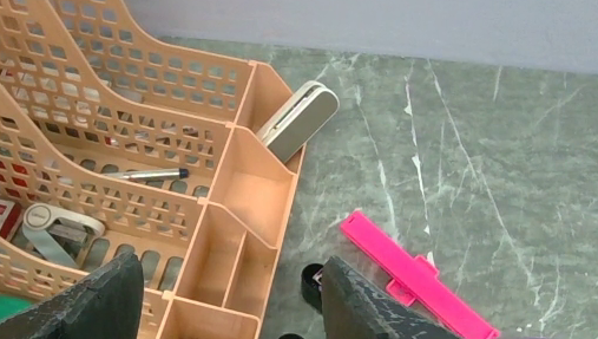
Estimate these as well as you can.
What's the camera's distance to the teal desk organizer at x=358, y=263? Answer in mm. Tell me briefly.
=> This photo doesn't show any teal desk organizer.
